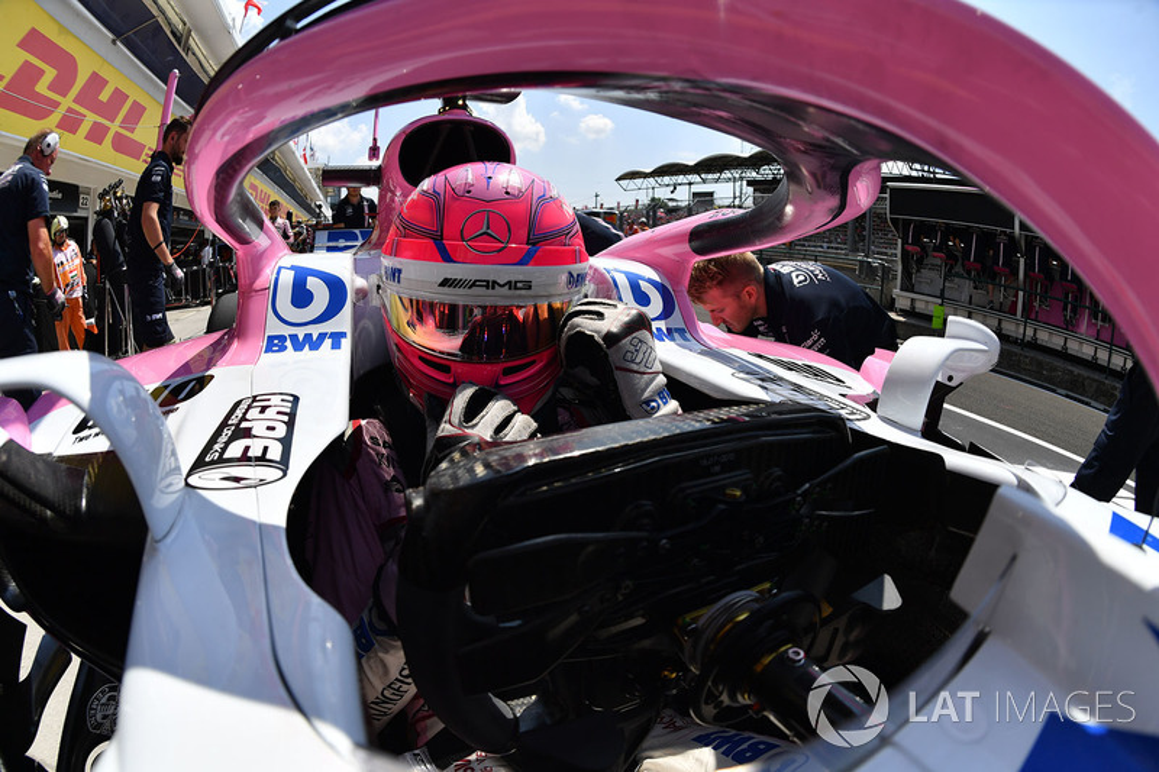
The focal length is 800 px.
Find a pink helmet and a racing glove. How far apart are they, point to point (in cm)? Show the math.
Pink helmet: pixel (481, 283), depth: about 85.2 cm
Racing glove: pixel (614, 358), depth: about 88.3 cm
Difference across the image: about 16.5 cm
Depth difference = 88.3 - 85.2 = 3.1 cm
Total distance = sqrt(difference across the image^2 + depth difference^2) = sqrt(16.5^2 + 3.1^2) = 16.8 cm
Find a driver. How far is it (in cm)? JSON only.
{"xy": [471, 384], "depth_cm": 84.4}
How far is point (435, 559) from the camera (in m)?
0.545
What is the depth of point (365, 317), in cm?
116.3
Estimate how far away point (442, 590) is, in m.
0.548
